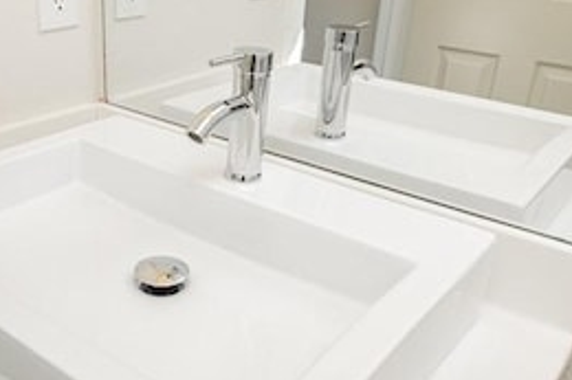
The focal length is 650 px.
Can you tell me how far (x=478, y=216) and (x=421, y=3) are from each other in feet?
1.00

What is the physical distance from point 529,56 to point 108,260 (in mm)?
611

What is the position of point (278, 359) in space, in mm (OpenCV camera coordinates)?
(-12, 188, 733)

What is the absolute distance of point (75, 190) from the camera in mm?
1049

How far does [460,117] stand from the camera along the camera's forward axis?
96 cm

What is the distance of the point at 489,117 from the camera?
94cm

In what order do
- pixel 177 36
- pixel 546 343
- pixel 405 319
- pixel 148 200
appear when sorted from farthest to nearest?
pixel 177 36 → pixel 148 200 → pixel 546 343 → pixel 405 319

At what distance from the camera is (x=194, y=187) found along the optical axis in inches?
36.5

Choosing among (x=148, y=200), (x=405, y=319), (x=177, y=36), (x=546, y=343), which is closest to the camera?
(x=405, y=319)

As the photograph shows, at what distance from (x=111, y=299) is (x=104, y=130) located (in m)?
0.39

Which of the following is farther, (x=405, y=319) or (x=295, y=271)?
(x=295, y=271)

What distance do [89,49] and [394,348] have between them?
814mm

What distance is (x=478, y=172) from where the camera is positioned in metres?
0.93

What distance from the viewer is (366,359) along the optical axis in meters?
0.59

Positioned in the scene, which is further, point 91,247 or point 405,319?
point 91,247

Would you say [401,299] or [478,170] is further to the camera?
[478,170]

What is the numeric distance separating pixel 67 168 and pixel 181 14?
366 mm

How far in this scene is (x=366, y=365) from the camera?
58cm

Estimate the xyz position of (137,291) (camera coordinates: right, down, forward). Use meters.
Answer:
(-0.19, 0.13, 0.83)

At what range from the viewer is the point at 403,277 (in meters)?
0.75

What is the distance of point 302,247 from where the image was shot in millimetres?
848

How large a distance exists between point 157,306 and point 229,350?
12 cm

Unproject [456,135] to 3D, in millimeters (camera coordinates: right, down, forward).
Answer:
(234, -78, 972)
